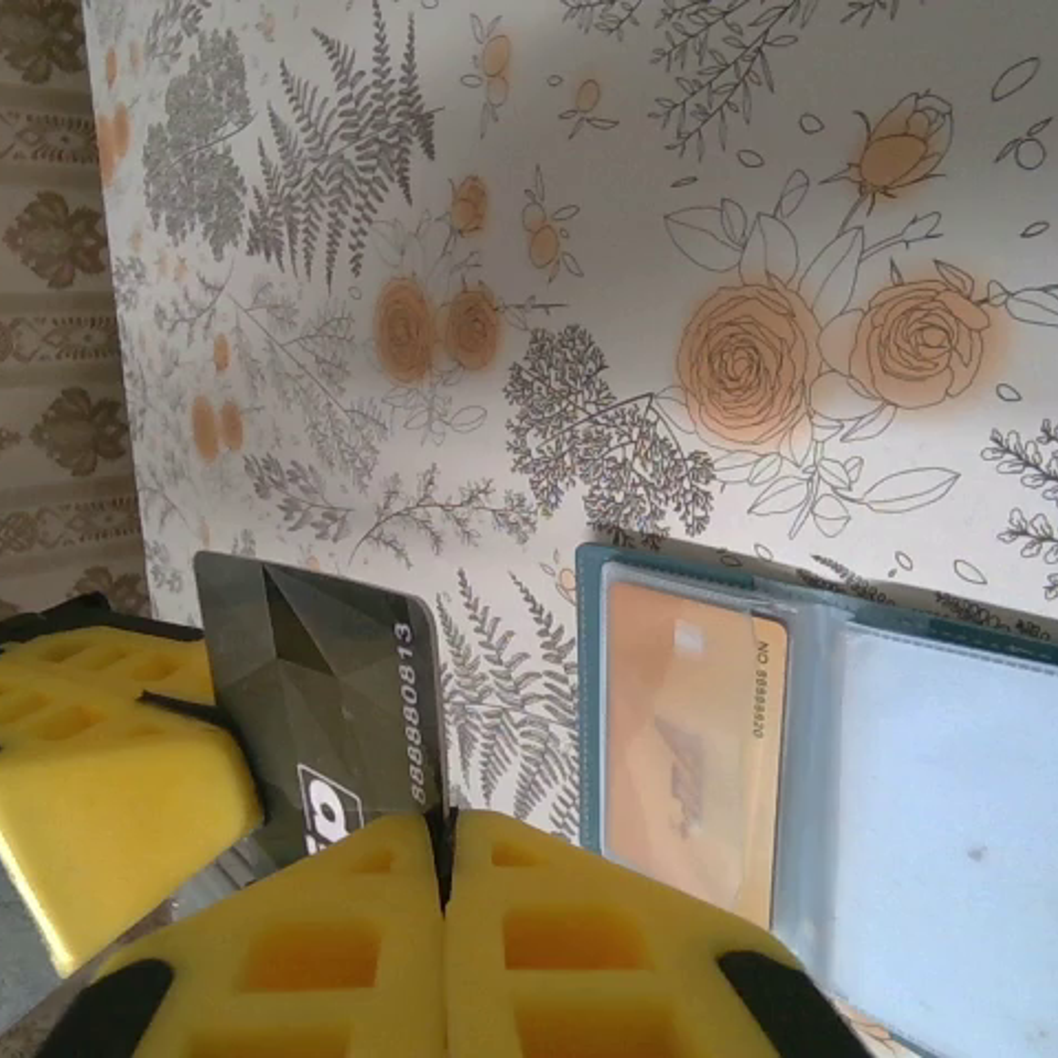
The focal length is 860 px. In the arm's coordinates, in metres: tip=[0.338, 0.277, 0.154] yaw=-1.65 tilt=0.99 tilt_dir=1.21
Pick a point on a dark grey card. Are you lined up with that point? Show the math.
Dark grey card: pixel (318, 686)
Where the gripper would land if it went straight down: (1010, 616)
Error right in the picture ≈ -0.020 m
Error up in the picture ≈ 0.014 m, ignoring height (the point only appears below the landing spot because of the viewpoint)
Picture right, in the arm's axes = (cos(yaw), sin(yaw)) = (cos(-1.65), sin(-1.65)) = (-0.079, -0.997)
Picture up, in the arm's axes = (-sin(yaw), cos(yaw)) = (0.997, -0.079)
Move = error right × picture right + error up × picture up = -0.020 × (-0.079, -0.997) + 0.014 × (0.997, -0.079) = (0.016, 0.019) m
New position = tip + move = (0.338, 0.277) + (0.016, 0.019) = (0.354, 0.296) m
Distance to move = √(0.016² + 0.019²) = 0.025 m
Lined up (within 0.02 m)? 0.025 ≥ 0.02, so no
